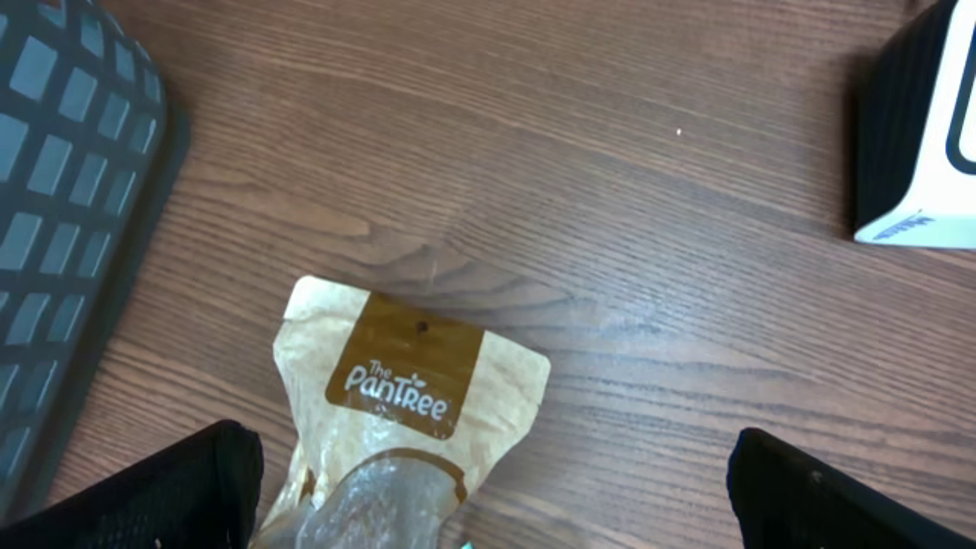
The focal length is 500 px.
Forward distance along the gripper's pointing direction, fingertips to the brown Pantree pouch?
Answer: 0.131 m
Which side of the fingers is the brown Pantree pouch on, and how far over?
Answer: 0.037 m left
